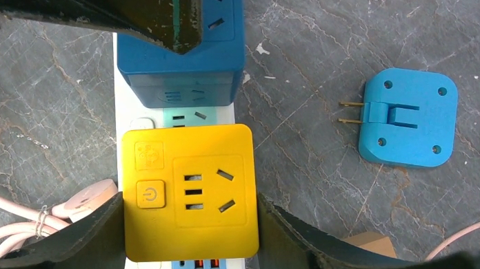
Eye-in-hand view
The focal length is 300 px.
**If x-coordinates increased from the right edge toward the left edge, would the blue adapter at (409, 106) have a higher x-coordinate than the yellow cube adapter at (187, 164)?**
no

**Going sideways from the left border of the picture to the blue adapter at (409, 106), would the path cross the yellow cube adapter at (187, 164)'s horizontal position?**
yes

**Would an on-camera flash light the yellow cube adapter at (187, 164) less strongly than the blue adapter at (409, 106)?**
no

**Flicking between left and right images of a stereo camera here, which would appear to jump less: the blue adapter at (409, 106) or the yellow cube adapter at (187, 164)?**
the blue adapter

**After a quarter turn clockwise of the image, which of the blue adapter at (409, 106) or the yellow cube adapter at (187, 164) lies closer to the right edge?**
the blue adapter

